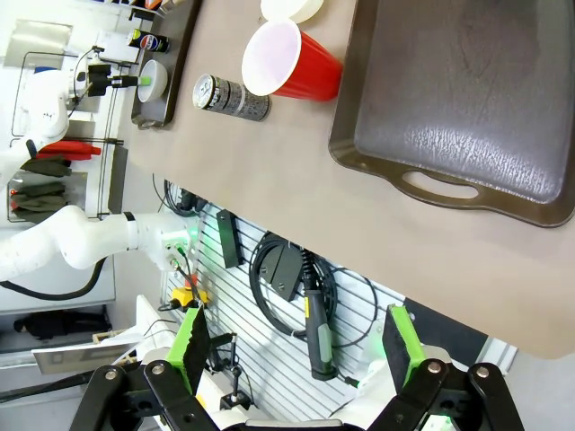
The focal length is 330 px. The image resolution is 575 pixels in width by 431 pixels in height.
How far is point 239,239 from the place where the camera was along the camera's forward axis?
0.808 m

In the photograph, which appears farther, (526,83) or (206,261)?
(206,261)

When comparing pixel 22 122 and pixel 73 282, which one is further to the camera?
pixel 73 282

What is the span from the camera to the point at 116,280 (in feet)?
13.239

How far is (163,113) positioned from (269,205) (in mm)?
461

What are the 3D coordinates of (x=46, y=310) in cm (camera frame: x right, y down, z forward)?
(-350.7, 125.1, 360.6)

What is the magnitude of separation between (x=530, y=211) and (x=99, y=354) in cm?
102.9

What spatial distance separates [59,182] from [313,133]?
4.127m

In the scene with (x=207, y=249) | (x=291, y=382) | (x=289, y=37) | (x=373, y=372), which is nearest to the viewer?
(x=289, y=37)

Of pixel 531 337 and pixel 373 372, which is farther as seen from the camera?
pixel 373 372

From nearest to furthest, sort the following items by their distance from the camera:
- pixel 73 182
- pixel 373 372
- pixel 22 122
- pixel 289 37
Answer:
pixel 289 37, pixel 373 372, pixel 22 122, pixel 73 182

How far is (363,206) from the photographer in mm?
391

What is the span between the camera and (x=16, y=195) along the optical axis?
9.514 feet

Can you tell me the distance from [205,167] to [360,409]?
0.514m

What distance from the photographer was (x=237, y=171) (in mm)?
560

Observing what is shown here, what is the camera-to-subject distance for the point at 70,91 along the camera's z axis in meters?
0.625

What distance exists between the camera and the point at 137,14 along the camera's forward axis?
8.937 ft

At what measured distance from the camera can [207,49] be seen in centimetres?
63.0

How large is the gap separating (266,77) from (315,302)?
1.280 ft

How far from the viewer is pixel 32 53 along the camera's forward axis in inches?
100.84

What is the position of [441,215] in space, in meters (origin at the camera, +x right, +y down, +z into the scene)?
(0.159, -0.008, 0.323)

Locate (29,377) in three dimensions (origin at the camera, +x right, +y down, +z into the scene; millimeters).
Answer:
(-3118, 1839, 2633)

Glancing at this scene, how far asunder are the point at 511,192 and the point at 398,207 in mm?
131
